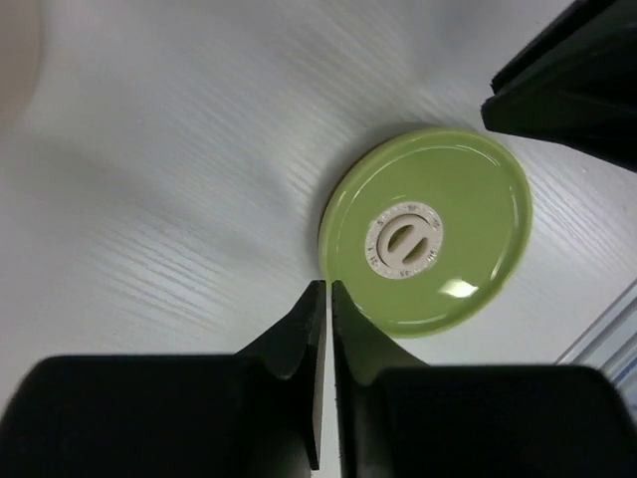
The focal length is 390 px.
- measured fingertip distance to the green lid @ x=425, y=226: 7.6 cm
